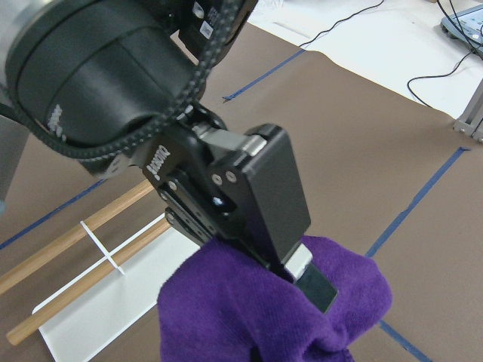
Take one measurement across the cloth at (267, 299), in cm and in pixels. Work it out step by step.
Real span ≈ 10.9 cm
Edges: (158, 299), (392, 299)
Span in pixels = 392 − 158 = 234 px
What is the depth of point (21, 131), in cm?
26.9
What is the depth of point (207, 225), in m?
0.166
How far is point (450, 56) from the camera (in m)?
0.925
